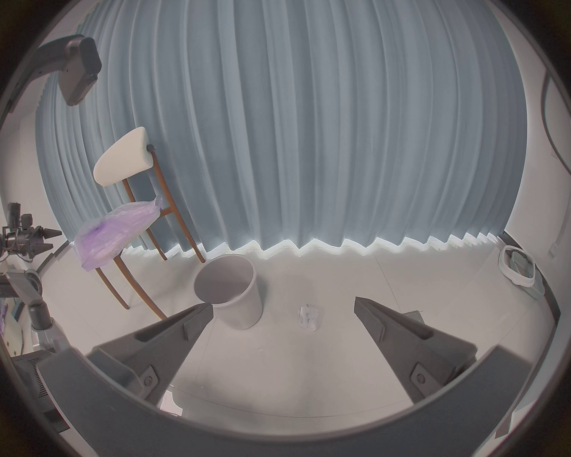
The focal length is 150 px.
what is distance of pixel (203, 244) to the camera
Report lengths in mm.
It's roughly 895 mm from the lens.
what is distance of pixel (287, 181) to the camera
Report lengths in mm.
It's roughly 686 mm from the lens.
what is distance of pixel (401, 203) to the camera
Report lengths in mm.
It's roughly 679 mm from the lens.
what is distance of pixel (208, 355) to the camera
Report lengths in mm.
It's roughly 415 mm from the lens.
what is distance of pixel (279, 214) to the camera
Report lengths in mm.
It's roughly 817 mm from the lens.
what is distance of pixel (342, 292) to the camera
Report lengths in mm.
It's roughly 641 mm from the lens.
